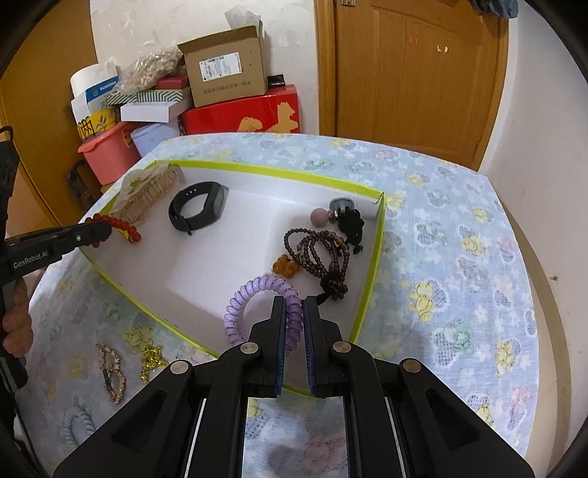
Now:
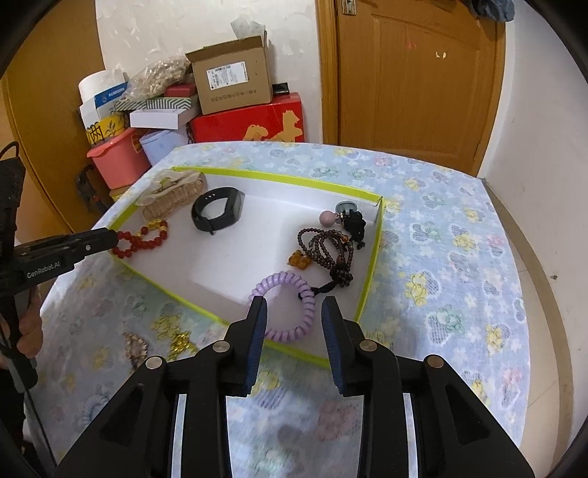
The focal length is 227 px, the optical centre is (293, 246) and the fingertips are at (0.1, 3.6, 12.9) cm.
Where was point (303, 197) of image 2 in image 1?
[293, 192]
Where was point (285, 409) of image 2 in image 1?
[266, 439]
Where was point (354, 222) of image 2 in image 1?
[351, 221]
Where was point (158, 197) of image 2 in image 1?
[132, 194]
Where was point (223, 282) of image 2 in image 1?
[199, 291]
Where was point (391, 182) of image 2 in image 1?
[392, 177]
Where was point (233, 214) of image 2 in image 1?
[213, 212]
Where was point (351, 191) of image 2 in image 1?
[348, 186]
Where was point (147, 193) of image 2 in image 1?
[125, 189]
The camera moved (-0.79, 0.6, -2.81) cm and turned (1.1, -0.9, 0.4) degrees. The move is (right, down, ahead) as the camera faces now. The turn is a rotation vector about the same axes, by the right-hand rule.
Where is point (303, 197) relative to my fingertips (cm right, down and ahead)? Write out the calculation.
Match in image 1: (293, 192)
Lens distortion: small
Without the rotation = (293, 192) rotated by (-1.1, 0.9, -0.4) degrees = (296, 197)
Parallax in x = 296 − 303 = -7 px, too small to triangulate
Depth by eye ≈ 23.0 cm
Right of the camera = (x − centre x) × depth ÷ focal length = (303 − 293) × 23.0 ÷ 227 = 1.0 cm
Down from the camera = (y − centre y) × depth ÷ focal length = (197 − 246) × 23.0 ÷ 227 = -5.0 cm
From the fingertips = (right, down, depth) − fingertips = (1.0, -5.0, 23.0) − (0.1, 3.6, 12.9) = (0.9, -8.6, 10.1) cm
Would closing now pinch that exact spot? no
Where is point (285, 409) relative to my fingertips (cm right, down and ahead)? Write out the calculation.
Match in image 1: (266, 439)
Lens distortion: too large to triangulate
Depth by eye ≈ 11.8 cm
Right of the camera ≈ -0.5 cm
Down from the camera ≈ 10.5 cm
From the fingertips = (right, down, depth) − fingertips = (-0.5, 10.5, 11.8) − (0.1, 3.6, 12.9) = (-0.6, 6.9, -1.1) cm
Would closing now pinch that exact spot? no
